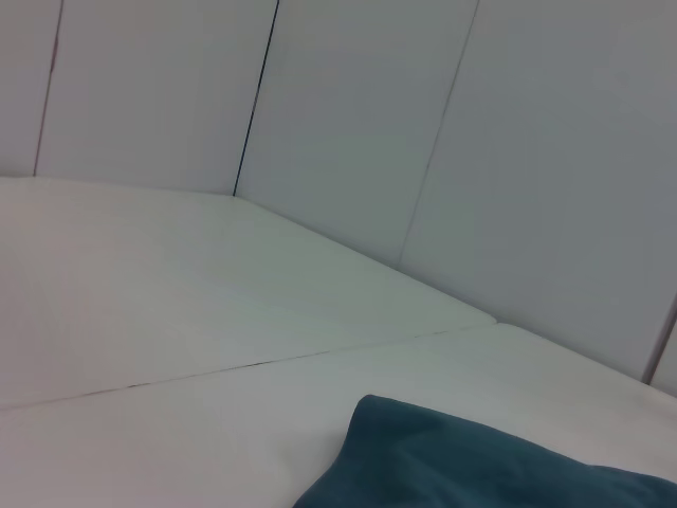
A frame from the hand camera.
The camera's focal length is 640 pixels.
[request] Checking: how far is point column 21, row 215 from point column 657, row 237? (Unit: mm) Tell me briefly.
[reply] 744 mm or so.
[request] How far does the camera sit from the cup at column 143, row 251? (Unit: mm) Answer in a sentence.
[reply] I'd need a view that shows the cup, and this one doesn't.
